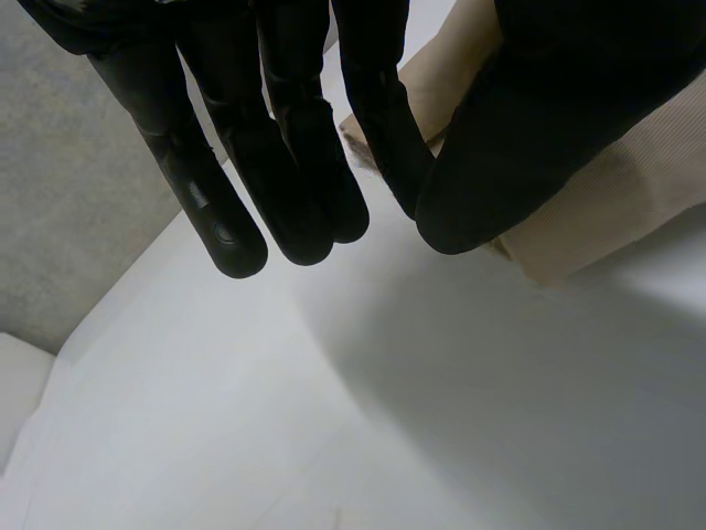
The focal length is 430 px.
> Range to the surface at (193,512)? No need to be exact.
Approx. 0.19 m.
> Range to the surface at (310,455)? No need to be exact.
Approx. 0.17 m.
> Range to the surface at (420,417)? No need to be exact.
Approx. 0.16 m.
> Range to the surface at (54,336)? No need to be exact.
Approx. 0.63 m.
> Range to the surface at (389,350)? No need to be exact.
Approx. 0.19 m.
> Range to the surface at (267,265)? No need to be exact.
Approx. 0.31 m.
